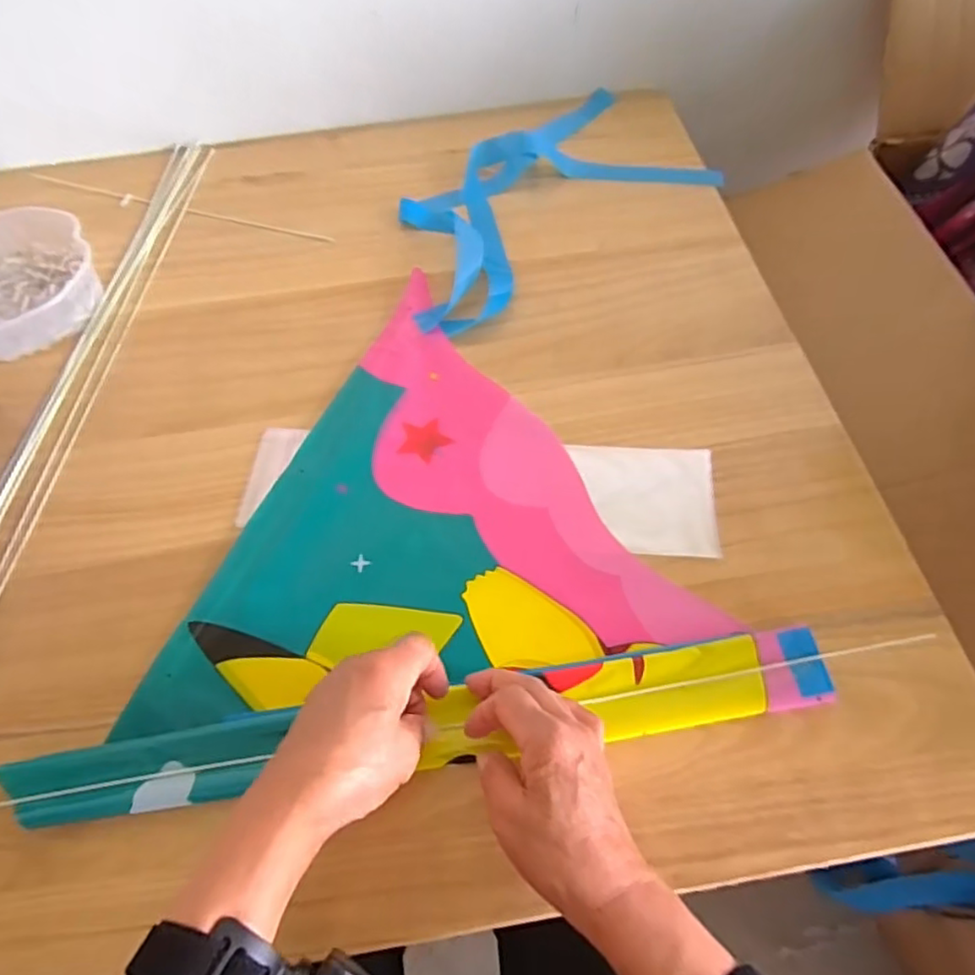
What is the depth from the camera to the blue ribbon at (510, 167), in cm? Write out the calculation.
Edges: (425, 332), (705, 169)
True span across the line of sight ≈ 32.2 cm
Span in pixels = √((705 − 425)² + (332 − 169)²) = 324 px
Focal length ≈ 640 px
Depth = focal length × true span ÷ span in pixels = 640 × 32.2 ÷ 324 = 63.6 cm
